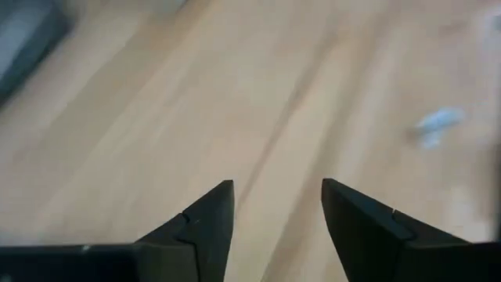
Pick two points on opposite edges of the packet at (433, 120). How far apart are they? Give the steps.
Real span ≈ 2.4 cm
Edge pixels: (427, 115), (444, 130)
Apparent span = sqrt((444 - 427)^2 + (130 - 115)^2) = 23 px
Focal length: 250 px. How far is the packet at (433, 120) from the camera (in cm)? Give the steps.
Distance = focal length * real span / apparent span = 250 * 2.4 / 23 = 26.1 cm
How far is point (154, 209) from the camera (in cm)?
21.3
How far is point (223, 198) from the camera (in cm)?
8.5
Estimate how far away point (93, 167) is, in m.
0.219
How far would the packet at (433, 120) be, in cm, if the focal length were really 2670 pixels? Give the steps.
Distance = focal length * real span / apparent span = 2670 * 2.4 / 23 = 278.6 cm
